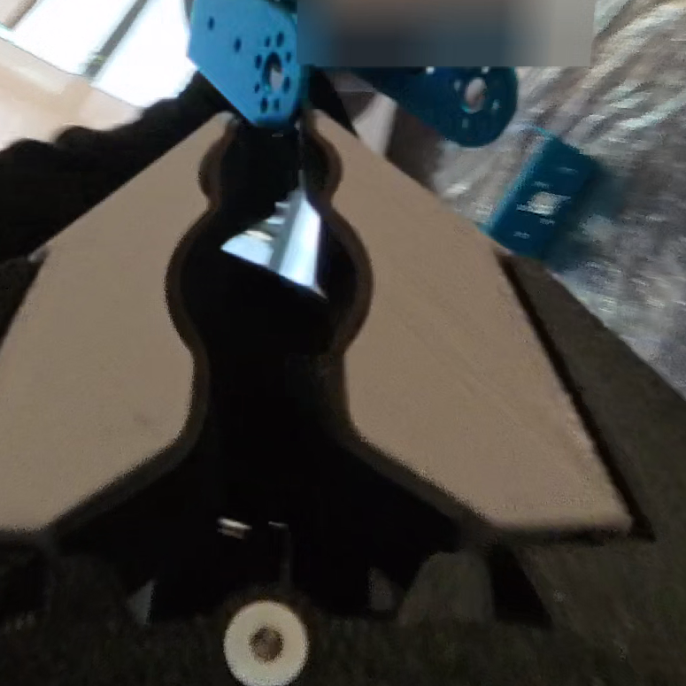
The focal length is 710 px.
### Answer this for the image: the surface at x=130, y=574 closer to the camera than the blue bracket @ x=248, y=48?
Yes.

### Distance between the blue bracket @ x=248, y=48 and the surface at x=281, y=86 please
Use inches.
0.7 inches.

### How do the surface at x=281, y=86 and the surface at x=680, y=505 compare, which is closer to the camera?
The surface at x=680, y=505.

### Is the surface at x=513, y=457 in excess of 2 inches from the lens?
Yes.

### What's the range from the camera to the surface at x=589, y=673? Use inches.
2.3 inches.

### If you stretched a string from the surface at x=680, y=505 straight to the surface at x=130, y=574, how long would it be? Use inches.
2.1 inches.

### How far is the surface at x=589, y=673 to the surface at x=513, y=457? Use inches.
0.8 inches.

